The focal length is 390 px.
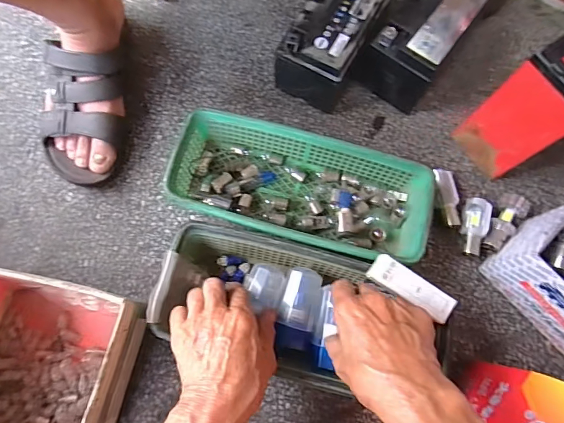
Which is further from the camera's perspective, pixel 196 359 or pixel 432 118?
pixel 432 118

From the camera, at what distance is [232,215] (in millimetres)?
425

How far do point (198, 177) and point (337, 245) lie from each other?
0.647ft

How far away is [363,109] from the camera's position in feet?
1.778

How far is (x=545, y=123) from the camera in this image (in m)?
0.398

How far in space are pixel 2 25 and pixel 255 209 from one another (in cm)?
46.3

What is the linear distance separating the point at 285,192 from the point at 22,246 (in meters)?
0.329

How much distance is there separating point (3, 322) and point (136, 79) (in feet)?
1.125

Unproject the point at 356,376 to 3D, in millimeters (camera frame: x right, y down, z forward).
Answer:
(53, 120, 288)

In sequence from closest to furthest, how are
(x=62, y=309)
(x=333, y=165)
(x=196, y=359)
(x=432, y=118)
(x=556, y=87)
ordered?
(x=196, y=359), (x=556, y=87), (x=62, y=309), (x=333, y=165), (x=432, y=118)

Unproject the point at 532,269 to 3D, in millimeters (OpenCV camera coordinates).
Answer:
(250, 58, 407)

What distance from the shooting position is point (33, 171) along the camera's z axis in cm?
48.0

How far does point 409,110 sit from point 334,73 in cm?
14.5

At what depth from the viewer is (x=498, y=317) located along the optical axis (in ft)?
1.556

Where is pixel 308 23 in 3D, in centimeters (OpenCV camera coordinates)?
(3.0, -22.2, 46.2)

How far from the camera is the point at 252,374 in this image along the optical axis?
1.049 ft

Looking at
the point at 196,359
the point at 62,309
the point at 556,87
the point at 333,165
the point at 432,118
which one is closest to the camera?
the point at 196,359

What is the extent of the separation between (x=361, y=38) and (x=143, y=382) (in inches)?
18.40

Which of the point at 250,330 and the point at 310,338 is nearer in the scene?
the point at 250,330

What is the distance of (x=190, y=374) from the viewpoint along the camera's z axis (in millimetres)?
321

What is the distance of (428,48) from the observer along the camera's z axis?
46.1 cm

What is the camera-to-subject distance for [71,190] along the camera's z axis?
0.476 m
